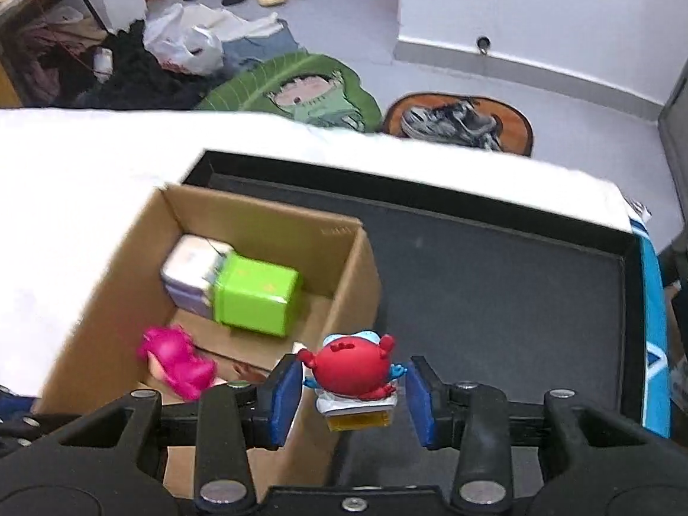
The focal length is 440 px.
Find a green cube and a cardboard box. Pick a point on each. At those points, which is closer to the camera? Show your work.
Green cube: at (254, 294), depth ≈ 29.2 cm
Cardboard box: at (100, 366), depth ≈ 25.8 cm
Comparison: 25.8 < 29.2
Closer: cardboard box
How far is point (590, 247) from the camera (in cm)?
35.6
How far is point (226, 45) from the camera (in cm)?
139.1
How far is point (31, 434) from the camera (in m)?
0.17
